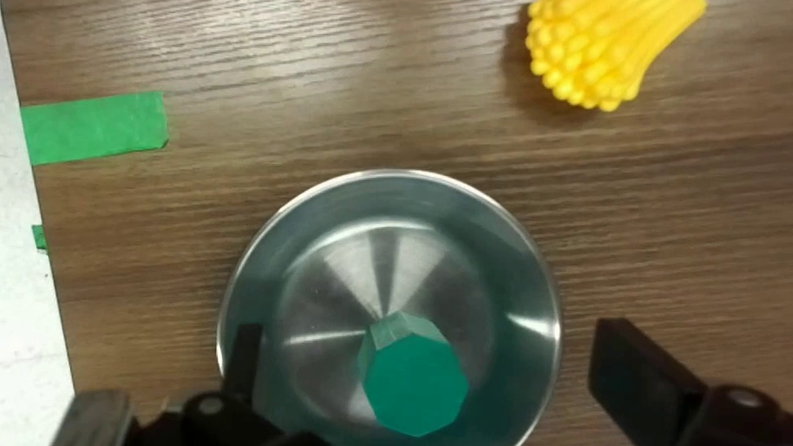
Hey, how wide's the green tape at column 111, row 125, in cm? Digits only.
2.4
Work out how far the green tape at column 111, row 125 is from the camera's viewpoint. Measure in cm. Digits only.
25.4
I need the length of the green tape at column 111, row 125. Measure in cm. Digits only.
6.0
